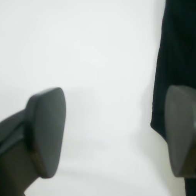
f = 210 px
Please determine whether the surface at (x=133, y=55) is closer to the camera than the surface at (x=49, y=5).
Yep.

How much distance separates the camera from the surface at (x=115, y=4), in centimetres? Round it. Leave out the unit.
21

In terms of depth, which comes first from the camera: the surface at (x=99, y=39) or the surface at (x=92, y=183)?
surface at (x=99, y=39)

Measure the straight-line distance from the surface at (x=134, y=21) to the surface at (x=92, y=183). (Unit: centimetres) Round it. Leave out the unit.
21

